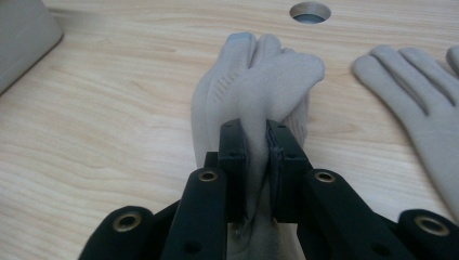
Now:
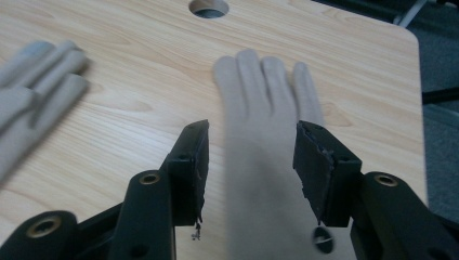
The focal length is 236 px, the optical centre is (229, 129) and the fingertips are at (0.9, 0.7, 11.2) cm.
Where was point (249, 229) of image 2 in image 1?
out of view
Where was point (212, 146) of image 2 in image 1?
[392, 145]
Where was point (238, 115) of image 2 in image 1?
[413, 111]
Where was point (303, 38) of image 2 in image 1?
[422, 23]
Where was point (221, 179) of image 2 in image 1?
[419, 176]
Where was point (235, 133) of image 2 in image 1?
[421, 130]
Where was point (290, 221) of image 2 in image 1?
out of view
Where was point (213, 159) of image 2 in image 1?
[399, 158]
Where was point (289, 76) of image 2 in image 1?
[443, 64]
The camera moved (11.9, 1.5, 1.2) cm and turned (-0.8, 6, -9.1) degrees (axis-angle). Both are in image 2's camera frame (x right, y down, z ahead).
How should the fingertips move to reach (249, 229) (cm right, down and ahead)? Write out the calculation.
Same point in image 1: out of view, so can't triangulate
Depth by eye ≈ 14.2 cm
Right of the camera = (x − centre x) × depth / focal length = (249 − 229) × 14.2 / 236 = 1.2 cm
Down from the camera = (y − centre y) × depth / focal length = (229 − 129) × 14.2 / 236 = 6.0 cm
From the fingertips = (right, down, depth) − fingertips = (1.2, 6.0, 14.2) − (0.9, 0.7, 11.2) = (0.3, 5.3, 3.0) cm
Would closing now pinch that exact spot? no
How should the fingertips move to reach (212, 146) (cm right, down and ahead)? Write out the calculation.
Same point in image 1: (392, 145)
Lens distortion: small
With the camera's turn undone = (392, 145) rotated by (0.8, -6, 9.1) degrees = (354, 163)
Disparity in x = 354 − 212 = 142 px
Pixels from centre = 354 − 229 = 125 px
Depth = (focal length × move right − pixels from centre × move ahead) / disparity = (236 × 11.9 − 125 × 1.2) / 142 = (2808.4 − 150) / 142 = 2658.4 / 142 = 18.7 cm
Right of the camera = (x − centre x) × depth / focal length = (212 − 229) × 18.7 / 236 = -1.3 cm
Down from the camera = (y − centre y) × depth / focal length = (146 − 129) × 18.7 / 236 = 1.3 cm
From the fingertips = (right, down, depth) − fingertips = (-1.3, 1.3, 18.7) − (0.9, 0.7, 11.2) = (-2.2, 0.6, 7.5) cm
Would closing now pinch that exact spot? no
